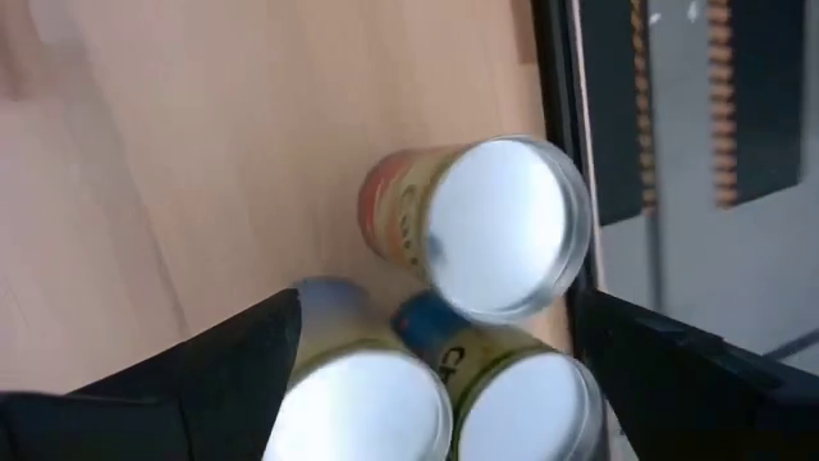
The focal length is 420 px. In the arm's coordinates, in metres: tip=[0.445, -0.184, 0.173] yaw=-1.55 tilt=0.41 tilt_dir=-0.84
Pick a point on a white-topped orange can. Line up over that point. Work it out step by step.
White-topped orange can: at (506, 231)
Spot straight below the gripper: (354, 246)
Gap right in the image: about 0.034 m
Gap up in the image: about 0.015 m
Image right, in the arm's axes = (cos(yaw), sin(yaw)) = (cos(-1.55), sin(-1.55)) = (0.021, -1.000)
Image up, in the arm's axes = (-sin(yaw), cos(yaw)) = (1.000, 0.021)
Move = gap right * image right + gap up * image up = 0.034 * (0.021, -1.000) + 0.015 * (1.000, 0.021) = (0.016, -0.034) m
New position = tip + move = (0.445, -0.184) + (0.016, -0.034) = (0.461, -0.218) m
Distance to move = sqrt(0.016^2 + (-0.034)^2) = 0.038 m
Lined up before moving (within 0.02 m)? 0.038 >= 0.02, so no
